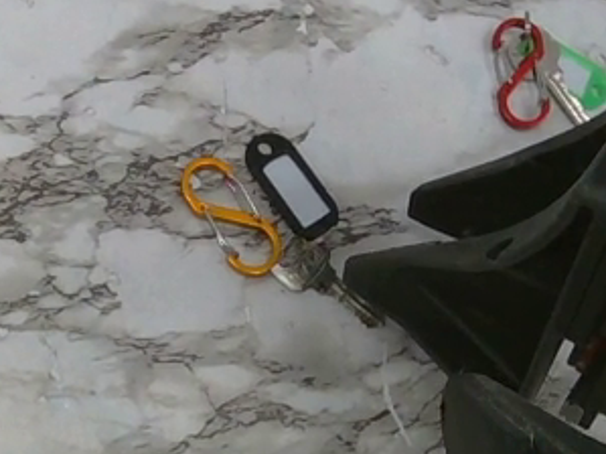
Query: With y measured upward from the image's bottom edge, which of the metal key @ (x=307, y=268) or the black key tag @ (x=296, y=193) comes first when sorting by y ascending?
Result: the metal key
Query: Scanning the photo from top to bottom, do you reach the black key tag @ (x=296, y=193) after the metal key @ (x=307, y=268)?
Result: no
